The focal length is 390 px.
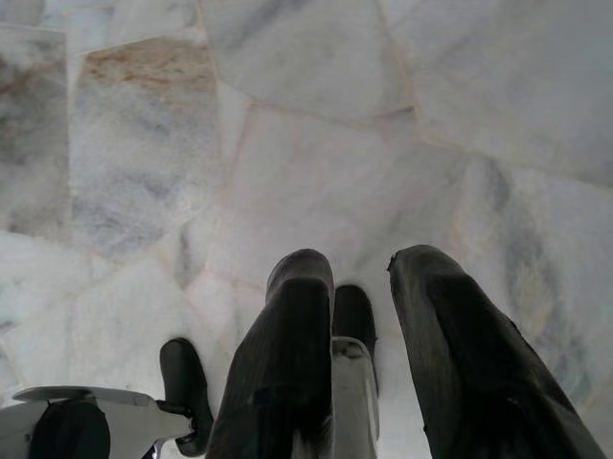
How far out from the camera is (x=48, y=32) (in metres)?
0.77

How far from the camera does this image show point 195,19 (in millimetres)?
710

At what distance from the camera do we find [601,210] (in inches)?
22.90

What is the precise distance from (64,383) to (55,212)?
324 millimetres

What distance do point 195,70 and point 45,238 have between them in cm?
43.5

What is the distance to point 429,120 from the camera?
2.072ft

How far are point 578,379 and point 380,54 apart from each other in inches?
23.70

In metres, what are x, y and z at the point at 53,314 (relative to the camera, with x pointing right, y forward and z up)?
(-0.481, 0.720, -0.166)

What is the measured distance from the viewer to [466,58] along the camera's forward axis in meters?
0.63

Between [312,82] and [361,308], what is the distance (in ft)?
1.29

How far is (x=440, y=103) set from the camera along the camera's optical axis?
63.1 cm

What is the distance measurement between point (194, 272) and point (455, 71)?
0.56 metres

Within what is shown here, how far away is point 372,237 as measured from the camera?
2.077 feet

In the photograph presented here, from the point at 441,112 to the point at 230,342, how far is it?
52.9 centimetres

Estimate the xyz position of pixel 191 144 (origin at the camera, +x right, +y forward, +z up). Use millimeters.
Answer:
(-210, 696, 150)

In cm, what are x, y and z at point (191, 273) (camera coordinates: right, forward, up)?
(-20.5, 67.9, -8.2)

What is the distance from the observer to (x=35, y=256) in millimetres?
735

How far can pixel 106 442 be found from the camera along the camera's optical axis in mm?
371
